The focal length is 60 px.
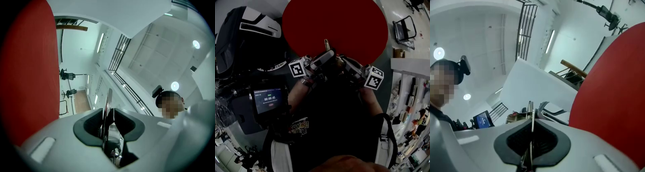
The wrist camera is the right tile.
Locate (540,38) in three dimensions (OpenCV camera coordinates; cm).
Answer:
(13.3, -209.4, 238.9)

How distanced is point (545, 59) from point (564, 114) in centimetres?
377.4

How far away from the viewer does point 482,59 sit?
3.480 meters

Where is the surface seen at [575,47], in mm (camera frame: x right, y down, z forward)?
(2023, -2001, 2692)

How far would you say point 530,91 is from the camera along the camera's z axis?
63.57 inches

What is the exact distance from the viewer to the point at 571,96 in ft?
3.525

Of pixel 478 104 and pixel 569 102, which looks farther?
pixel 478 104

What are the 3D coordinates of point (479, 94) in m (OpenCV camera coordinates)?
(-5.217, 0.698, 4.359)

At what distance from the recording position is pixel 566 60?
3320 mm

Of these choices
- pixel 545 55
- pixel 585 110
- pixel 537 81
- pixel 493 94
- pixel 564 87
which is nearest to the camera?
pixel 585 110

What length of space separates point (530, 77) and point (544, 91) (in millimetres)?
452

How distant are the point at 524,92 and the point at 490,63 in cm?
482.6

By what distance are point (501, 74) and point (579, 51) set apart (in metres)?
7.054

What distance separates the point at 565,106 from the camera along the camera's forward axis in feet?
3.974

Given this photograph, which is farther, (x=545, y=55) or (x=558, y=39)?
(x=545, y=55)

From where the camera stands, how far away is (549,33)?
271.9cm

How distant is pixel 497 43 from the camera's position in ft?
12.403

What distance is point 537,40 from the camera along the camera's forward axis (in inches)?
96.80

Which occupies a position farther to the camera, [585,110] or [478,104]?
[478,104]

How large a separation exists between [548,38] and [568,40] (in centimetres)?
108.3

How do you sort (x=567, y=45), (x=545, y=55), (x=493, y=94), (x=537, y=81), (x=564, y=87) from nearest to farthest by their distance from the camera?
(x=564, y=87) → (x=537, y=81) → (x=567, y=45) → (x=545, y=55) → (x=493, y=94)

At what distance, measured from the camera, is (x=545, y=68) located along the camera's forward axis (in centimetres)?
434.3

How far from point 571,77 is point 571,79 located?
99 mm
